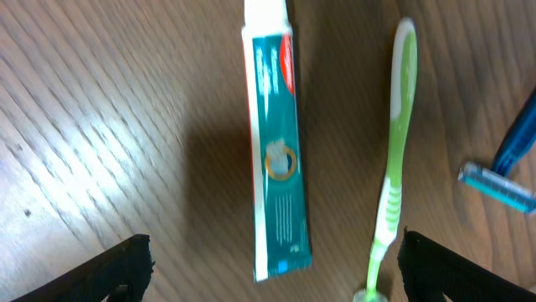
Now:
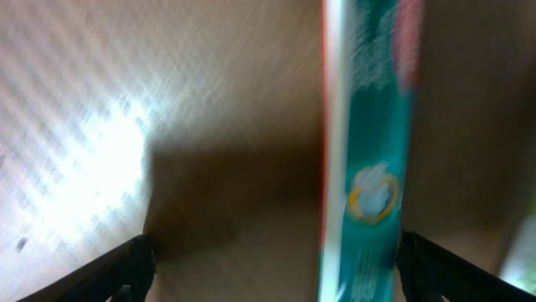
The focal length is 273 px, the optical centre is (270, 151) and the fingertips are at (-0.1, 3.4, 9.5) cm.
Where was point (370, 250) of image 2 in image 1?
[283, 200]
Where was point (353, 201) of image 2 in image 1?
[267, 166]
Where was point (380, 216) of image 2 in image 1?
[286, 176]
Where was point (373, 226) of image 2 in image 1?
[284, 182]
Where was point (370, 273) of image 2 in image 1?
[286, 217]
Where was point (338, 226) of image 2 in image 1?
[261, 184]
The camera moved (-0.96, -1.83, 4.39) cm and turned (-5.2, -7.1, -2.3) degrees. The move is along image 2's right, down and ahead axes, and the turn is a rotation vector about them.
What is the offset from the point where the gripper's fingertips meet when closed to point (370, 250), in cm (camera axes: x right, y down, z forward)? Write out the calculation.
Match in image 1: (283, 200)
Lens distortion: small
Corrected for the turn = (283, 200) rotated by (5.2, 7.1, 2.3) degrees = (315, 176)
Disparity in y = 176 - 250 = -74 px
Pixels from centre = 176 - 151 = 25 px
Depth = (focal length * move down - pixels from centre * move ahead) / disparity = (273 * (-1.83) - 25 * 4.39) / (-74) = (-499.59 - 109.75) / (-74) = -609.34 / (-74) = 8.2 cm
Right of the camera = (x - centre x) * depth / focal length = (370 - 270) * 8.2 / 273 = 3.0 cm
Down from the camera = (y - centre y) * depth / focal length = (250 - 151) * 8.2 / 273 = 3.0 cm
Offset = (right, down, depth) - fingertips = (3.0, 3.0, 8.2) - (-0.1, 3.4, 9.5) = (3.1, -0.4, -1.3) cm
Between the fingers? maybe
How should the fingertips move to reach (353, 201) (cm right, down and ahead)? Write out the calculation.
Match in image 1: (267, 166)
Lens distortion: small
Corrected for the turn = (267, 166) rotated by (5.2, 7.1, 2.3) degrees = (301, 142)
Disparity in y = 142 - 201 = -59 px
Pixels from centre = 142 - 151 = -9 px
Depth = (focal length * move down - pixels from centre * move ahead) / disparity = (273 * (-1.83) - (-9) * 4.39) / (-59) = (-499.59 - (-39.51)) / (-59) = -460.08 / (-59) = 7.8 cm
Right of the camera = (x - centre x) * depth / focal length = (353 - 270) * 7.8 / 273 = 2.4 cm
Down from the camera = (y - centre y) * depth / focal length = (201 - 151) * 7.8 / 273 = 1.4 cm
Offset = (right, down, depth) - fingertips = (2.4, 1.4, 7.8) - (-0.1, 3.4, 9.5) = (2.5, -2.0, -1.7) cm
Between the fingers? no
